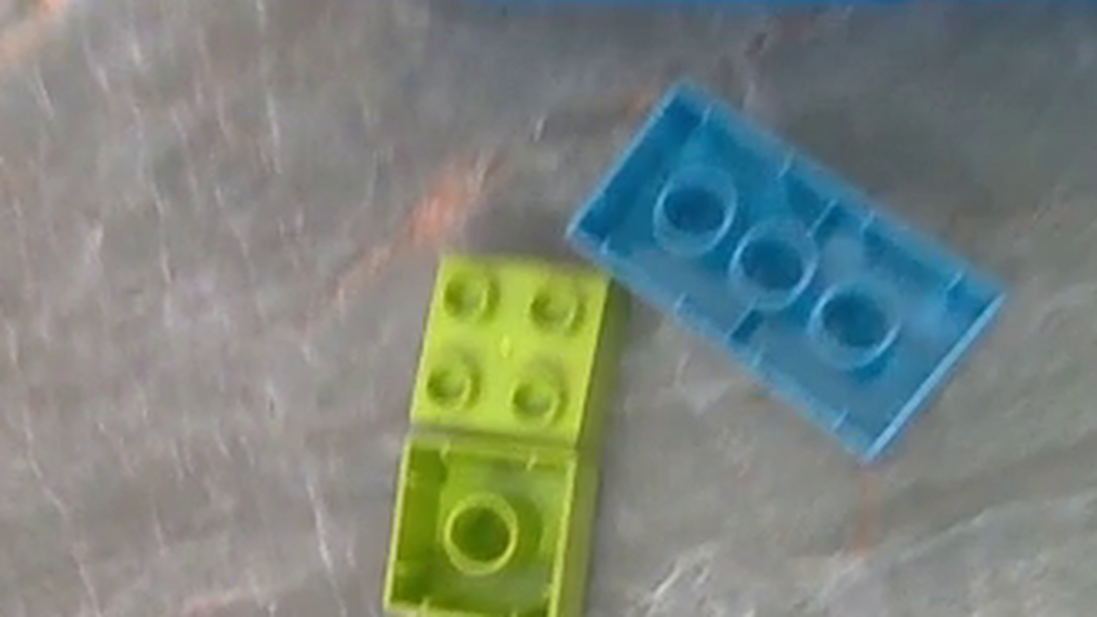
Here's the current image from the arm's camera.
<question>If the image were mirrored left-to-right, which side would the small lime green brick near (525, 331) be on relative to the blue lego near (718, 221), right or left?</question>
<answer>Right.</answer>
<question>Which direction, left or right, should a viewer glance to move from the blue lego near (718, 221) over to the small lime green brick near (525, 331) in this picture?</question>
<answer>Left.</answer>
